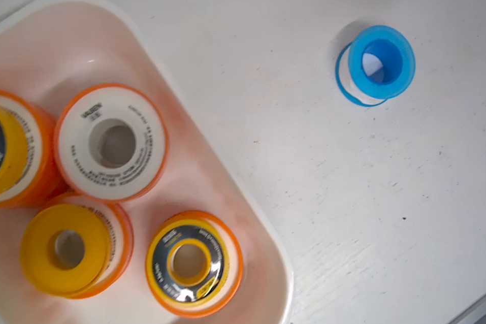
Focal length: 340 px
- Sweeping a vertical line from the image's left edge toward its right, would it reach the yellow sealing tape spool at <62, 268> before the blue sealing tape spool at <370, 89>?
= yes
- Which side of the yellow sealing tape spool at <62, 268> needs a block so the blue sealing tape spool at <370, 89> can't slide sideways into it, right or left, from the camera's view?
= right
